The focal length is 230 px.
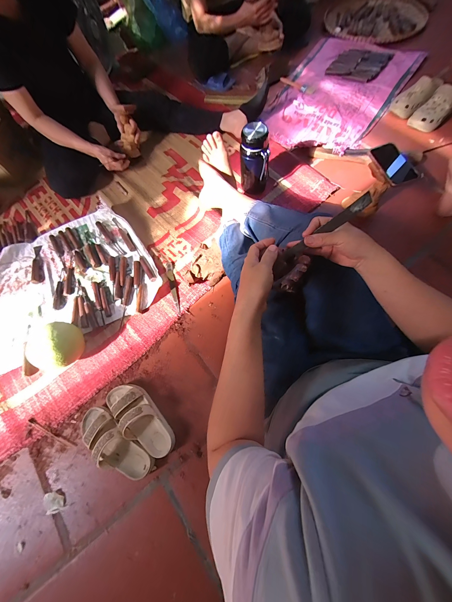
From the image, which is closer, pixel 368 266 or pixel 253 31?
pixel 368 266

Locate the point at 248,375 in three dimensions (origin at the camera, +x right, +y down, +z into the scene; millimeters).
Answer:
(32, 107, 327)

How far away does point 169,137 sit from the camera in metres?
1.024

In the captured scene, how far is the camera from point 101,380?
683 millimetres

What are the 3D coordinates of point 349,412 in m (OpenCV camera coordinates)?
(0.125, 0.113, 0.233)

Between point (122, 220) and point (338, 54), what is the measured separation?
1.245 m

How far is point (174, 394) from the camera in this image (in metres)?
0.656

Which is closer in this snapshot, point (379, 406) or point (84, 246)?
point (379, 406)

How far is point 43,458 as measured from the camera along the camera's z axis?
2.055ft

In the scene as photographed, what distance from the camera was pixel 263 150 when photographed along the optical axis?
2.359ft

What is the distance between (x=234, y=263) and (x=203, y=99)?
0.997m

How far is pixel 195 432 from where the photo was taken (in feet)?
2.023

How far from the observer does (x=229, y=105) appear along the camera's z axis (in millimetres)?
1059

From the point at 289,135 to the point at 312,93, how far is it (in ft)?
0.993

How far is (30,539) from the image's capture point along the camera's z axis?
56.5cm

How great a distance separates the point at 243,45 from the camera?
1.070 m

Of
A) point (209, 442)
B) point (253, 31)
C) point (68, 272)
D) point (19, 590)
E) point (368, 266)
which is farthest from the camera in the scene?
point (253, 31)

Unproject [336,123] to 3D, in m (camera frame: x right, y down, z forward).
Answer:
(0.456, -0.731, 0.944)

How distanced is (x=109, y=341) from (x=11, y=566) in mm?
552

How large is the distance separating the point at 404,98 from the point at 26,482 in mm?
1776

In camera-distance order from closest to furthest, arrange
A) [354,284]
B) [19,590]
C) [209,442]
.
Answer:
[209,442] → [354,284] → [19,590]

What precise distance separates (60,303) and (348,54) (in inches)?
63.44

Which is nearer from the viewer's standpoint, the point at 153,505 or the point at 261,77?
the point at 153,505
